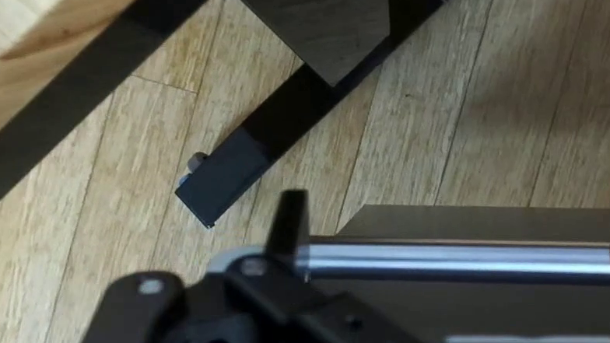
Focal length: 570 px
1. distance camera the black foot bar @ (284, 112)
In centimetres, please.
88.9 centimetres
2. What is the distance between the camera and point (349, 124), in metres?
0.905 metres
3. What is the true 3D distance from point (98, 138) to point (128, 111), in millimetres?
69 millimetres
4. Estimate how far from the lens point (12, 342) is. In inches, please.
39.9 inches
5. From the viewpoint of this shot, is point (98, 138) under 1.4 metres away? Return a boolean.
true
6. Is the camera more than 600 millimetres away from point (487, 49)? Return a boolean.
true
